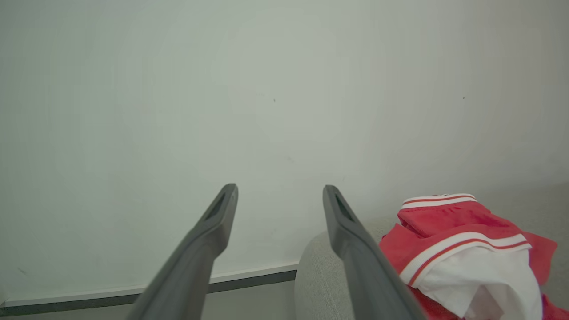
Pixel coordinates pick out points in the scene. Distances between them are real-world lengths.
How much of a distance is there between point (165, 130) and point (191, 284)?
59.2cm

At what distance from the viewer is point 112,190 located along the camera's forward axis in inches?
23.52

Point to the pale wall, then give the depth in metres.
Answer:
(284,88), 0.557 metres

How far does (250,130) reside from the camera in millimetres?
582

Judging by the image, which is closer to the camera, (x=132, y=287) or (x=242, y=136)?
(x=242, y=136)

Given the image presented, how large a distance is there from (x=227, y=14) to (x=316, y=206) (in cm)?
55.0

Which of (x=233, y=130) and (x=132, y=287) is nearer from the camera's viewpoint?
(x=233, y=130)

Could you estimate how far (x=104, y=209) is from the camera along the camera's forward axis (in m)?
0.61

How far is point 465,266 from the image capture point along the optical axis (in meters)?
0.18

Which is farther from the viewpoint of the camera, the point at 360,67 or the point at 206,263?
the point at 360,67

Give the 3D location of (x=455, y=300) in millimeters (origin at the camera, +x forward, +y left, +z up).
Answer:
(182, -153, -108)

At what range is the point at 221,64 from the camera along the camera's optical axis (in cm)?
52.8

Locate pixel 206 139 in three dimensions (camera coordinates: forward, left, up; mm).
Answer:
(580, 201, 101)

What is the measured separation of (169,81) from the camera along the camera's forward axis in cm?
53.0

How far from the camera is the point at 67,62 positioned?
1.623 feet

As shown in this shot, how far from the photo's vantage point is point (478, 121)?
0.62 metres

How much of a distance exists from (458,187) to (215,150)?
2.507 ft

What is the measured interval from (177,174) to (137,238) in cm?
24.5
